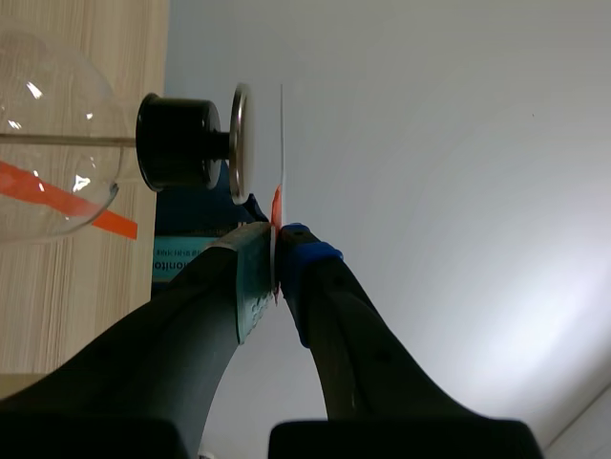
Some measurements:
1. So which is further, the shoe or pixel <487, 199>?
I can't find the shoe in this picture.
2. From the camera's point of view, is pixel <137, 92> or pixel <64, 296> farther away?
pixel <137, 92>
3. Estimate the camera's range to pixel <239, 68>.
884 mm
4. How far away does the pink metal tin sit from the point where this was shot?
I don't see any pink metal tin in this image.
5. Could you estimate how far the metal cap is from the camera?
137 mm
